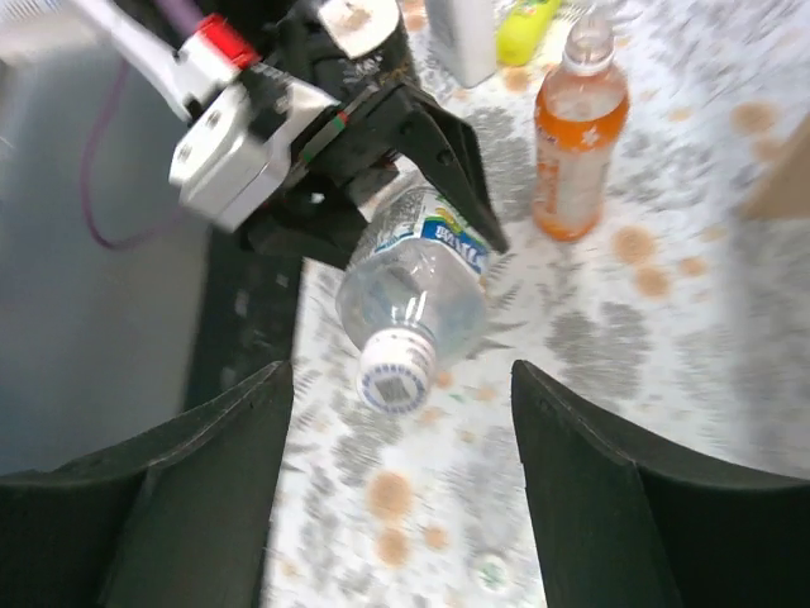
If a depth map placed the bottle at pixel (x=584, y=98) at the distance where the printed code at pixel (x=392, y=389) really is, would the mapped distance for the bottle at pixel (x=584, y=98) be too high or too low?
too low
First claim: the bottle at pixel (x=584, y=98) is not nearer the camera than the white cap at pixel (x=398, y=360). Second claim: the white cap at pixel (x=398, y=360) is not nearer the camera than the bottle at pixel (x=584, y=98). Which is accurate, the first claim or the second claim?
the first claim
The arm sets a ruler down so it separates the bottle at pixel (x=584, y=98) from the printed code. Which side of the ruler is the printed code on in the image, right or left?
left
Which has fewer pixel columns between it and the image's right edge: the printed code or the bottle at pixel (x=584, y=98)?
the bottle
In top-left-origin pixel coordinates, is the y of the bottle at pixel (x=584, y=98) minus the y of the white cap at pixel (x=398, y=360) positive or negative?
negative
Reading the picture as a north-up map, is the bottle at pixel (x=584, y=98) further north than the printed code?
yes
